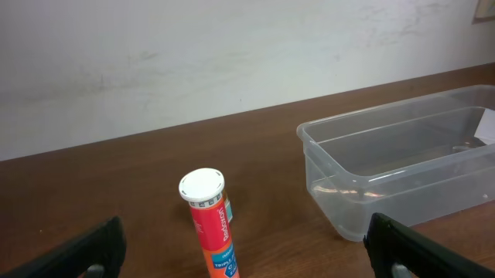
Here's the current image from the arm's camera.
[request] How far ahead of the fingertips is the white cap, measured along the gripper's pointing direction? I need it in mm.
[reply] roughly 80 millimeters
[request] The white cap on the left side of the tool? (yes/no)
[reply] yes
